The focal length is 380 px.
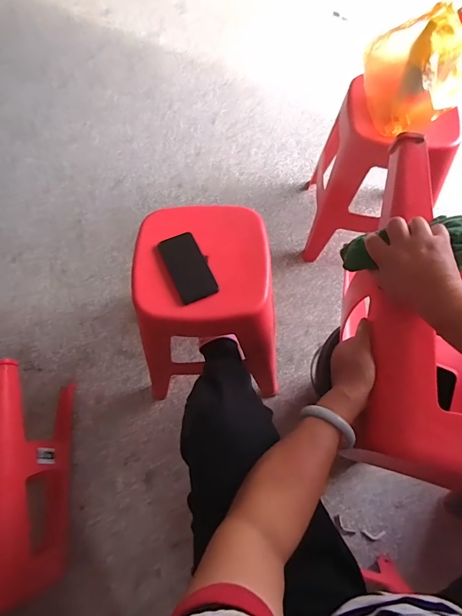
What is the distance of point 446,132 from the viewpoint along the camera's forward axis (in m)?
0.934

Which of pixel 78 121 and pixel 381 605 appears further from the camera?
pixel 78 121

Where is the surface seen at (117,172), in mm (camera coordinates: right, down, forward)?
(-443, -528, 1498)

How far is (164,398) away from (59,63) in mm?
1602

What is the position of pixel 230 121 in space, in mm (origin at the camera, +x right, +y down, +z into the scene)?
(-3, -784, 1611)

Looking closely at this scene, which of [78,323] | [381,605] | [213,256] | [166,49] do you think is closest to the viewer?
[381,605]

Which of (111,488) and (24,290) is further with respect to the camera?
(24,290)

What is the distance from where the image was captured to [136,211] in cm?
140.8

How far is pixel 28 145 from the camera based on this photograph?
61.15 inches

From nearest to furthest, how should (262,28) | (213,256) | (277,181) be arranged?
(213,256), (277,181), (262,28)

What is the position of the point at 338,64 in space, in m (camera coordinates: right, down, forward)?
(0.495, -1.122, 1.756)

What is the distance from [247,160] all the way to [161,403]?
100.2cm

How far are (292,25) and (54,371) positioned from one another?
78.87 inches

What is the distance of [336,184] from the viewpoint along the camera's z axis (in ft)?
3.625

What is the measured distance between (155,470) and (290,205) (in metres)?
1.024

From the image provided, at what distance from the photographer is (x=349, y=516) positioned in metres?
0.982

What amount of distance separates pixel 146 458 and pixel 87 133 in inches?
51.12

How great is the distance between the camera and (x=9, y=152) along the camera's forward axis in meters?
1.522

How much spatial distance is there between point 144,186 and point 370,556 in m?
1.375

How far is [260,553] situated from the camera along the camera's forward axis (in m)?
0.352

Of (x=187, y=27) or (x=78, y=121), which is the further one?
(x=187, y=27)

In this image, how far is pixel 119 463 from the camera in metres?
1.135

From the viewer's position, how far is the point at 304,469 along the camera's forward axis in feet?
1.399
